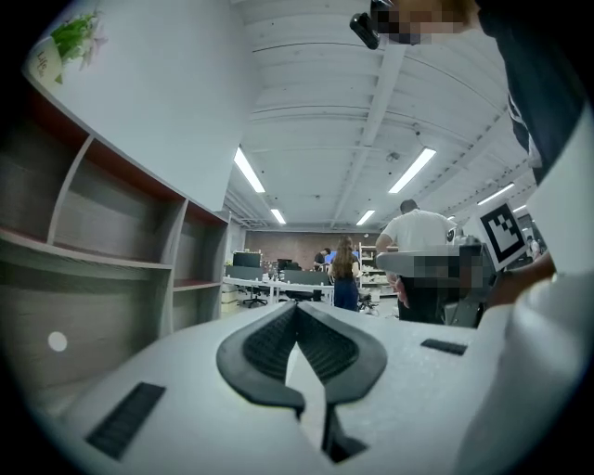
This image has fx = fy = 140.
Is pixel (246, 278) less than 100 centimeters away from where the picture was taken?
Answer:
nope
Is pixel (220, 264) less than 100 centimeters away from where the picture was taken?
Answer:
yep
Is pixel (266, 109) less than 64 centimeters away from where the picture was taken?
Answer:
nope
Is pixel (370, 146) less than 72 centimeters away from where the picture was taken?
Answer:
nope
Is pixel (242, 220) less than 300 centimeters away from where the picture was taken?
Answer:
nope
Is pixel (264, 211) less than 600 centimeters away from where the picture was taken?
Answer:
yep
